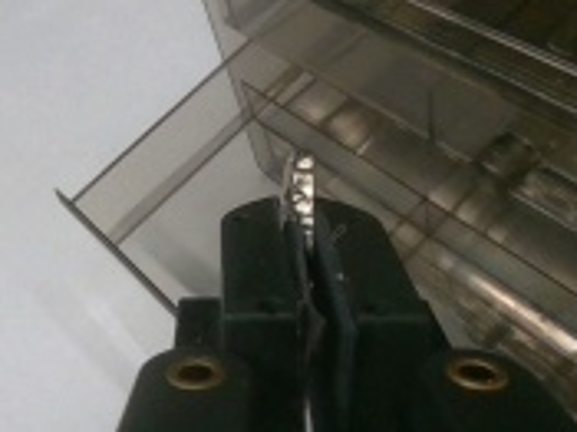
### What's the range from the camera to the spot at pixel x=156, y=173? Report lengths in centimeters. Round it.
Around 22 centimeters.

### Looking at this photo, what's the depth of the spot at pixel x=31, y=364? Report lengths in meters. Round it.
About 0.24 meters.

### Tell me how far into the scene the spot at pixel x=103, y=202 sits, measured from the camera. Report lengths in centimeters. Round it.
21 centimeters or so.

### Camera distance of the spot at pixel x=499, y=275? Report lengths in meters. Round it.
Somewhere near 0.19 meters.

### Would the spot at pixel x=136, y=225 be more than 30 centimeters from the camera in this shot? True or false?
False

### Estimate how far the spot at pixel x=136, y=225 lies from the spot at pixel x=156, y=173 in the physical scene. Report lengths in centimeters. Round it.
It comes to 2 centimeters.

